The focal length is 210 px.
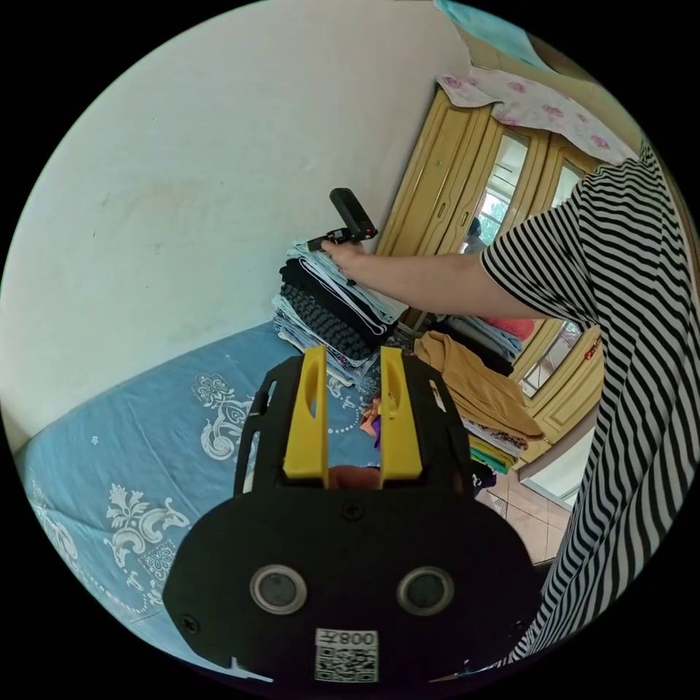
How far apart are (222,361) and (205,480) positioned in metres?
0.456

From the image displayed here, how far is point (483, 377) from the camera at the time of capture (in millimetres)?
610

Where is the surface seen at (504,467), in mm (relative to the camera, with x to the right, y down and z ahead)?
(458, 334, 467)

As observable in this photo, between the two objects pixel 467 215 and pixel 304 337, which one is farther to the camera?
pixel 467 215

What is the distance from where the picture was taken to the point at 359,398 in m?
0.801

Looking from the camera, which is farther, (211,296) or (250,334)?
(250,334)

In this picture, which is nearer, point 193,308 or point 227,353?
point 193,308

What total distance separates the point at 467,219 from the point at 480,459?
133.1 centimetres

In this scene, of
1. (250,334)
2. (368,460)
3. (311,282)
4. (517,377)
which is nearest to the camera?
(368,460)

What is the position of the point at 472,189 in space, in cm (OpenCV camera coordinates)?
(75.5, -105.2, 90.1)

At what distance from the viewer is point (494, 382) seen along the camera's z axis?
0.607 m

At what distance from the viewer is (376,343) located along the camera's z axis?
0.721 m

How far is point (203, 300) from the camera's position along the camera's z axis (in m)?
0.627

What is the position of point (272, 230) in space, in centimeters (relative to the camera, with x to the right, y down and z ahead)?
(-32.8, -51.3, 70.2)

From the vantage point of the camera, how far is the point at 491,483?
51.5 cm

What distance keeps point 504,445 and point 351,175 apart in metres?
1.317

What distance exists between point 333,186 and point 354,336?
75.6cm

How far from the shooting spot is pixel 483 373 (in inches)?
25.16

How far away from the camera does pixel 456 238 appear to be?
1098mm

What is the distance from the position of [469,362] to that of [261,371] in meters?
0.774

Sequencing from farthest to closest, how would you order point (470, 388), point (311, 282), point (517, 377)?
point (517, 377) > point (311, 282) > point (470, 388)

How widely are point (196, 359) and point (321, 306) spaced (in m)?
0.535

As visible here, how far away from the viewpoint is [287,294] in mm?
794
